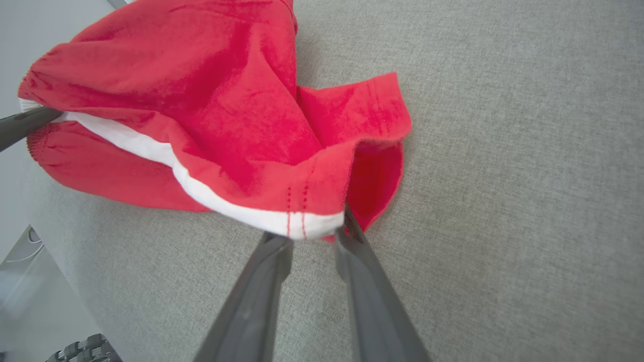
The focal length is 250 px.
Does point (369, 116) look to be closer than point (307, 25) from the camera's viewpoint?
Yes

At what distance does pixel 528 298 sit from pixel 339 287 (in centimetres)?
8.0

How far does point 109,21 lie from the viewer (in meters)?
0.17

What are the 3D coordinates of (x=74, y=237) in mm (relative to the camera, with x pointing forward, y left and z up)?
(230, 239, -56)

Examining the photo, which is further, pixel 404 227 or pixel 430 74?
pixel 430 74

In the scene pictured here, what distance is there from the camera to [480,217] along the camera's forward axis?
0.11m

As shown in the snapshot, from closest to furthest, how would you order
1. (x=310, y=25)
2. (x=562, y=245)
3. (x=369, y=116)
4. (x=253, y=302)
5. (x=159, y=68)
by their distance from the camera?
(x=253, y=302), (x=562, y=245), (x=369, y=116), (x=159, y=68), (x=310, y=25)

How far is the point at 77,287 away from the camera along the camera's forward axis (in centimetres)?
21.5

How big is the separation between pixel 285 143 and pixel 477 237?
0.364 feet

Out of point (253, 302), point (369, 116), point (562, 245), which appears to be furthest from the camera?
point (369, 116)

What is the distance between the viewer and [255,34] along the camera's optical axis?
0.537 feet

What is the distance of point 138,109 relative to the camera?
173 mm

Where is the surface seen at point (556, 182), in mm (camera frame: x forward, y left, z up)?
(108, -108, -1)

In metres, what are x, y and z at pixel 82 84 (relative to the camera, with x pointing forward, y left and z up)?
(0.167, 0.168, 0.067)

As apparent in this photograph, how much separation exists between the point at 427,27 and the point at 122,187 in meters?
0.26

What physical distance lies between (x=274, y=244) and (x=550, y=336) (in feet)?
0.37

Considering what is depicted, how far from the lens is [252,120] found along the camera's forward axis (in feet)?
0.52

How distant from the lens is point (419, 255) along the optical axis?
11.6 cm

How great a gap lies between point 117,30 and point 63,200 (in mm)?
213

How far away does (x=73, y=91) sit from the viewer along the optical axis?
0.17m

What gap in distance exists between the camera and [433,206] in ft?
0.40

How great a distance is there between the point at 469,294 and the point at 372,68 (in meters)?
0.15

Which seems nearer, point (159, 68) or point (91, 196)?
point (159, 68)
